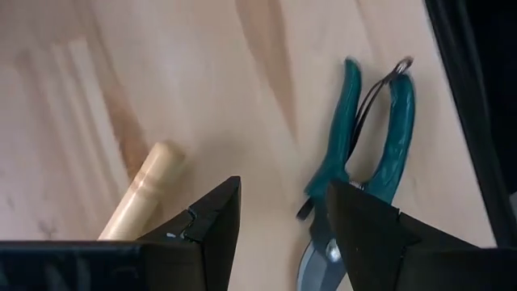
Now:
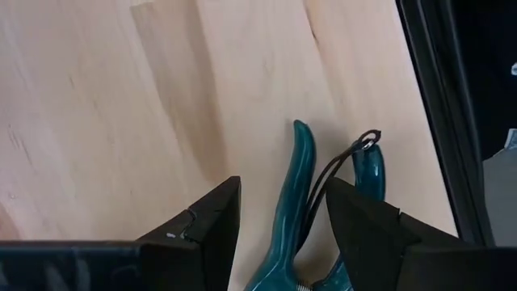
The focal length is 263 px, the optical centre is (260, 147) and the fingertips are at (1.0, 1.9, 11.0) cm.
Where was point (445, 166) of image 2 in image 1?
[458, 100]
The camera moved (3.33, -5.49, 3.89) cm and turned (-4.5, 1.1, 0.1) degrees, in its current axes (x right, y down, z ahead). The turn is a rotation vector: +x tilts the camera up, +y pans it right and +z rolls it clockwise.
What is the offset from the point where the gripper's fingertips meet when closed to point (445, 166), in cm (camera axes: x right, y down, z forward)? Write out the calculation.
In image 1: (458, 100)
Lens distortion: small
Without the rotation = (458, 100) rotated by (4.5, -1.1, -0.1) degrees = (453, 79)
Parallax in y = 79 - 166 = -87 px
Pixels from centre = 79 - 147 = -68 px
Depth = (focal length * move down - pixels from centre * move ahead) / parallax = (263 * (-5.49) - (-68) * 3.89) / (-87) = (-1443.87 - (-264.52)) / (-87) = -1179.35 / (-87) = 13.6 cm
Right of the camera = (x - centre x) * depth / focal length = (445 - 260) * 13.6 / 263 = 9.6 cm
Down from the camera = (y - centre y) * depth / focal length = (166 - 147) * 13.6 / 263 = 1.0 cm
From the fingertips = (right, down, depth) - fingertips = (9.6, 1.0, 13.6) - (1.0, 1.9, 11.0) = (8.6, -0.9, 2.6) cm
Between the fingers? no
